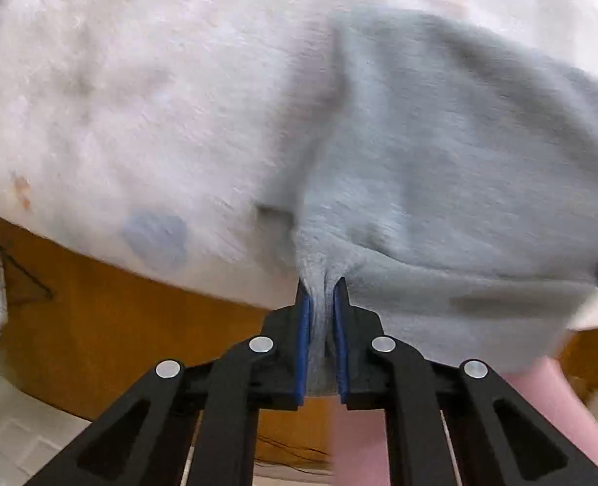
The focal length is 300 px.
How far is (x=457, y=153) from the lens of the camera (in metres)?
0.167

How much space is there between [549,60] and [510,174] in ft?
0.402

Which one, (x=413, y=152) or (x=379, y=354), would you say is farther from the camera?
(x=413, y=152)

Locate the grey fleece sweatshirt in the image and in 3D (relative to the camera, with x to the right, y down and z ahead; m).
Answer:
[457, 169], at (0.100, -0.045, 0.167)

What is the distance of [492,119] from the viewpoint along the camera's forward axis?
0.165m

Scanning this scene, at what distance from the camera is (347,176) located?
6.54 inches

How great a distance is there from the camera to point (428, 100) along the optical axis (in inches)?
6.62

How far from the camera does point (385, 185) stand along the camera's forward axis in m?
0.168

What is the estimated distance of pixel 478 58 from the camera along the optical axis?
158 mm

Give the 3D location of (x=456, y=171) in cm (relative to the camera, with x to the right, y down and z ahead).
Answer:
(9.9, -4.4, 16.7)

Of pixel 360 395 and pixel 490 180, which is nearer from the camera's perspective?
pixel 360 395

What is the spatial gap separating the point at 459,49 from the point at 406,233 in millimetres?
143

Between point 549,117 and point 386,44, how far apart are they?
14.2cm

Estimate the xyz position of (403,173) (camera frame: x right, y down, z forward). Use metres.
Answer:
(0.062, -0.041, 0.169)

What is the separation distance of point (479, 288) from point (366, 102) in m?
0.141

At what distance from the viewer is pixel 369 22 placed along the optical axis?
0.595ft

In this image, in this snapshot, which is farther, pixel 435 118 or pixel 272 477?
pixel 272 477

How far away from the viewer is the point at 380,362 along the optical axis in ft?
0.241

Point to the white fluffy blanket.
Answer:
[149,81]
